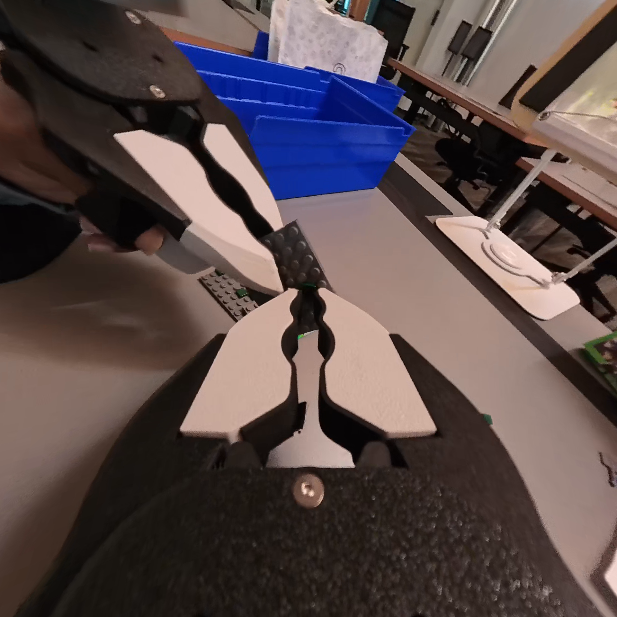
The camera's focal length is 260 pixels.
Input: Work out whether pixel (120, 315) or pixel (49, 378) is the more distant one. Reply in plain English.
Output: Checking pixel (120, 315) against pixel (49, 378), the farther from the camera turns out to be pixel (120, 315).
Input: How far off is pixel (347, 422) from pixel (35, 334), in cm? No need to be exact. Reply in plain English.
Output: The segment joining pixel (35, 334) and pixel (347, 422) has a length of 22 cm.
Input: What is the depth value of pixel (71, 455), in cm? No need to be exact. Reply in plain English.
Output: Measured from the camera, pixel (71, 455) is 14 cm away.
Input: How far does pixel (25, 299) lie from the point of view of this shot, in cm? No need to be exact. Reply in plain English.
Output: The camera sees pixel (25, 299) at a depth of 18 cm.
